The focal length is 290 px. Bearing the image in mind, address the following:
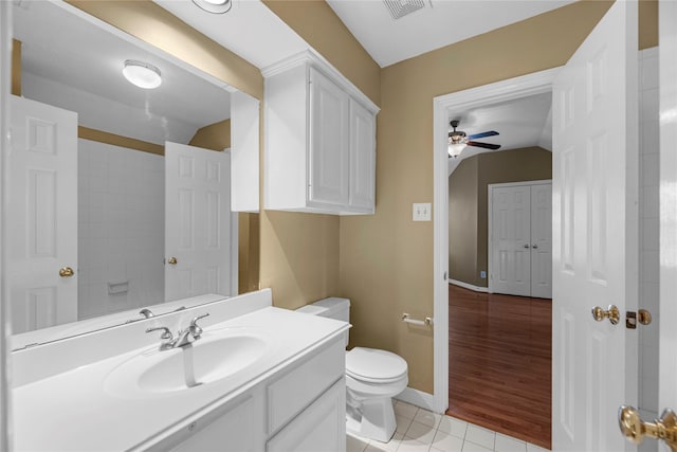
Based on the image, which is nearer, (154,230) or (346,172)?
(154,230)

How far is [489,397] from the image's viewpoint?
2076 millimetres

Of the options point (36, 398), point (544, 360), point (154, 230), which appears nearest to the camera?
point (36, 398)

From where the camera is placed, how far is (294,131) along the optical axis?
59.1 inches

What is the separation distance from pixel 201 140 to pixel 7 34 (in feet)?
3.50

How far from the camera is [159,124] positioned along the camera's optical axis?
116 centimetres

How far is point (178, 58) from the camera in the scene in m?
1.21

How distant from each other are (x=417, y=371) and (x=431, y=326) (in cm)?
34

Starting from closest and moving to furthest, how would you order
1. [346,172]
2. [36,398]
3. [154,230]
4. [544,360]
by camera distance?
[36,398]
[154,230]
[346,172]
[544,360]

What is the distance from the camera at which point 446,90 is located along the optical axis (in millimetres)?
1934

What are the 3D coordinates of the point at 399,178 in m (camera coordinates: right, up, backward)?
(0.44, 0.35, -2.11)

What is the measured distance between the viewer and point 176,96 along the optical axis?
4.03 feet

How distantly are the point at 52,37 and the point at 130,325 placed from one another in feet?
3.16

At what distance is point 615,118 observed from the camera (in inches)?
39.1

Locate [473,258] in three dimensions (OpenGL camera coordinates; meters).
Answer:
(2.59, -0.63, -5.55)

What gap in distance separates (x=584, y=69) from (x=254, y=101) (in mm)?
1542

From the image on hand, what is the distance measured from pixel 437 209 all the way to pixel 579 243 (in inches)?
31.3

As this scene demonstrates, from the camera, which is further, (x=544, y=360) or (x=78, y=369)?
(x=544, y=360)

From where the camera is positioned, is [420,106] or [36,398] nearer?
[36,398]

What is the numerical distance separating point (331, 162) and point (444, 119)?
35.2 inches

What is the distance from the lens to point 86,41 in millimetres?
973

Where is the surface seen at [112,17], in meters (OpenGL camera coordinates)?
(-0.79, 0.73, -1.01)

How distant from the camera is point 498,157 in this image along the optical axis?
5258 mm
